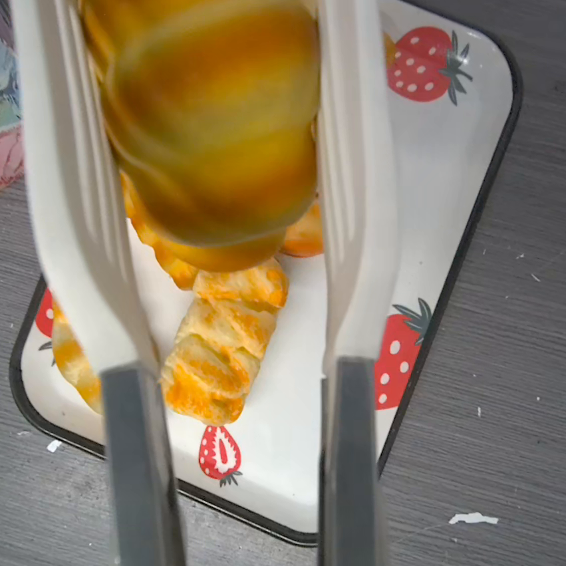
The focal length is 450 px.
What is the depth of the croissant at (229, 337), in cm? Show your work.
True span ≈ 5.5 cm
Edge pixels: (183, 319), (265, 351)
Span in pixels = √((265 − 183)² + (351 − 319)²) = 88 px
Distance from the camera = focal length × true span ÷ span in pixels = 450 × 5.5 ÷ 88 = 28.1 cm
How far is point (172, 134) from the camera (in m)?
0.090
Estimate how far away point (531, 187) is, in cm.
32.1
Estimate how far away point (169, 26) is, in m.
0.086
